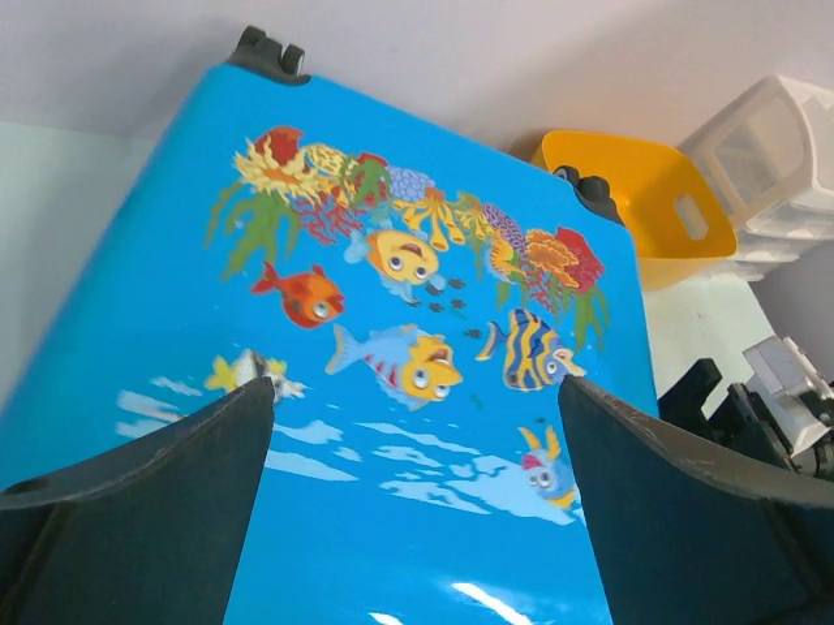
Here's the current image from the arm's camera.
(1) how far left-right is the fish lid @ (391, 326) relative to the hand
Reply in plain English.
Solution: Probably 34 mm left.
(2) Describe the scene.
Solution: A large, glossy blue panel printed with cartoon fish and coral fills most of the view, with black fittings on its far corners. Behind it on the right are an orange plastic bin and a translucent white plastic container, near a pale wall. Two dark gripper fingers reach in from the bottom corners, with black and silver hardware at the right edge.
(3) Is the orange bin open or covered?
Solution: Open at the top
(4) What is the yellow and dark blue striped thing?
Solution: It is a cartoon fish printed on the blue surface.
